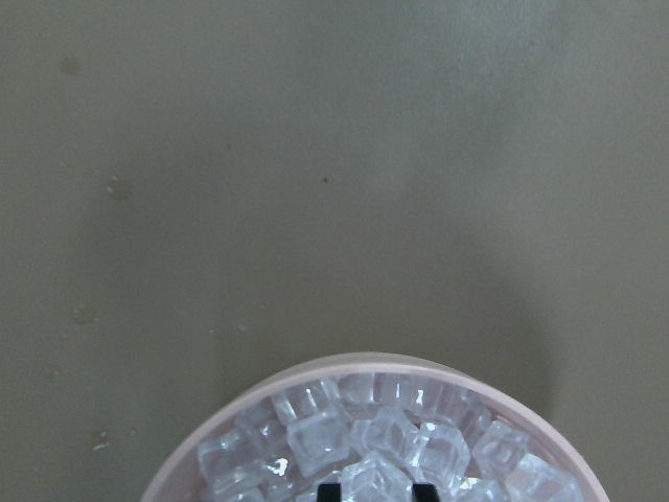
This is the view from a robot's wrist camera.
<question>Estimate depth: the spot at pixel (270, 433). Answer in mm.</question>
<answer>221 millimeters</answer>
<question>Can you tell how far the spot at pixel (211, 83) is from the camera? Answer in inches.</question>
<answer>10.2 inches</answer>
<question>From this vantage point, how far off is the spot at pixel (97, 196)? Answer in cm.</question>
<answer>26.7 centimeters</answer>
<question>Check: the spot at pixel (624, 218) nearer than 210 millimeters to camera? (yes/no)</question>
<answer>no</answer>
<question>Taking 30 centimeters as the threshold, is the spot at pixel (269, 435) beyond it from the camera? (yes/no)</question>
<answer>no</answer>
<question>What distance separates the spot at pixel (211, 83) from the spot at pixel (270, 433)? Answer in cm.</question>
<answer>18.2 centimeters</answer>
